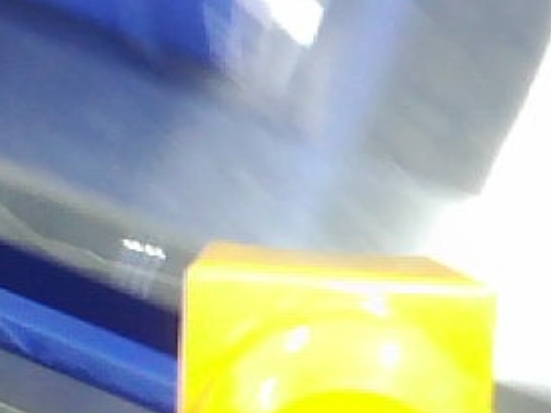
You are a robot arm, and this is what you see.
dist point (420, 334) to point (464, 278) (millimeters): 10
true distance point (38, 154) to point (320, 208) (millimeters): 72
distance from point (420, 262) to point (44, 396) (millimeters): 690
point (464, 278) camera range (millimeters): 99
point (420, 262) range from camera (millimeters): 111
farther one between point (44, 396) and point (360, 70): point (44, 396)
foreground pick, point (38, 154) vs point (420, 334): point (420, 334)
